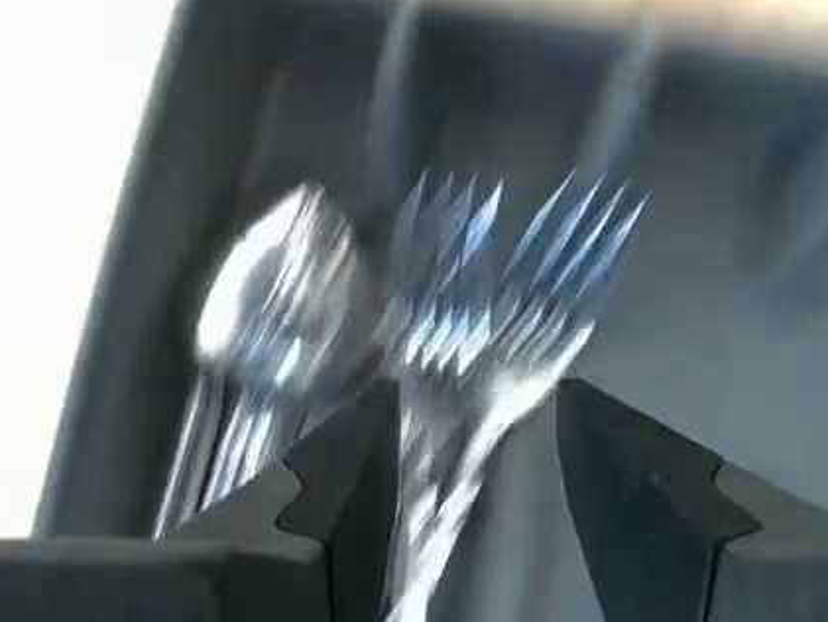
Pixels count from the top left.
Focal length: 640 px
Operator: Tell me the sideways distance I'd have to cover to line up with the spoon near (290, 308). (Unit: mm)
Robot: 50 mm to the left
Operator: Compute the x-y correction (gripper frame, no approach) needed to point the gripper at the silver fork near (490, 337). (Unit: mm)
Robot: 10 mm to the right / 22 mm down
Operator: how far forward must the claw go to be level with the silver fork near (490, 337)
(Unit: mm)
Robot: 80 mm
